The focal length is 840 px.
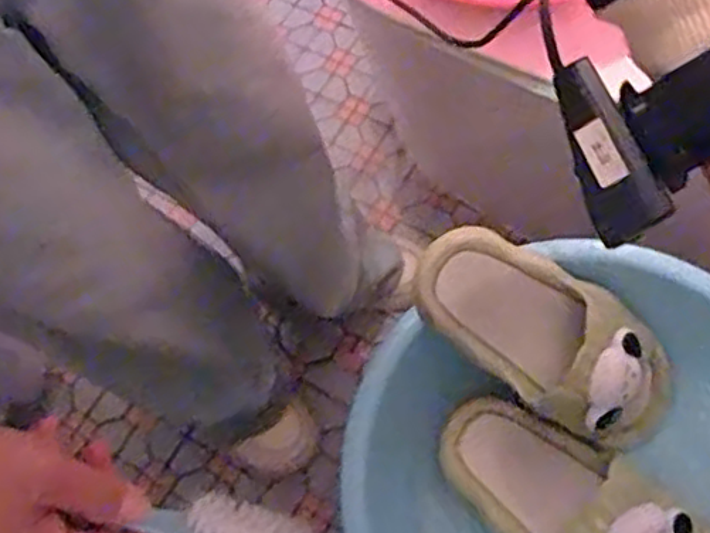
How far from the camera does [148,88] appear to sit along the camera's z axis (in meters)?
0.625

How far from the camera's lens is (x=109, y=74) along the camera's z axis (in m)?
0.594

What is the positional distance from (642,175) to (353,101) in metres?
0.930

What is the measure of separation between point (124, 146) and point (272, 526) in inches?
13.90

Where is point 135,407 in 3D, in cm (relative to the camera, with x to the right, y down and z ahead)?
(-19.8, 12.5, 81.4)

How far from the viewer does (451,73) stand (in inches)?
46.88

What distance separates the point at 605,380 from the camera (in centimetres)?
61.5

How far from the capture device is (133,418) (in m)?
0.814

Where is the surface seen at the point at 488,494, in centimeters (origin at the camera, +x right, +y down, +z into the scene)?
(10.5, 17.1, 66.0)

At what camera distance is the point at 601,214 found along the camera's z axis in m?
0.312

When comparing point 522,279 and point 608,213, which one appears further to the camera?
point 522,279

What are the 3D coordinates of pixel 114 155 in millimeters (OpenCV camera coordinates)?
(-185, -89, 669)

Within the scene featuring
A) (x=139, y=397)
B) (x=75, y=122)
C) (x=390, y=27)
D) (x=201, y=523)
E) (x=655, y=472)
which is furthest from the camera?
(x=390, y=27)

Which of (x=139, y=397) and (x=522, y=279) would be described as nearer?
(x=522, y=279)

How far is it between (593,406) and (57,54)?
1.450ft

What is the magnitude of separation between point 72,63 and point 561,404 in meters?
0.438

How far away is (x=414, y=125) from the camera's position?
119.4 centimetres

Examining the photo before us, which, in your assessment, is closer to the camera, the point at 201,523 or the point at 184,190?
the point at 201,523

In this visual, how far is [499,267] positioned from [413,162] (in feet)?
1.883

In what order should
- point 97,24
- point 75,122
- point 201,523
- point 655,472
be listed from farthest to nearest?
1. point 655,472
2. point 75,122
3. point 97,24
4. point 201,523

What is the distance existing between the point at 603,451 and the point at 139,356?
16.62 inches

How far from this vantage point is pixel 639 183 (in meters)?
0.301

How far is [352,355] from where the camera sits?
105.8 centimetres
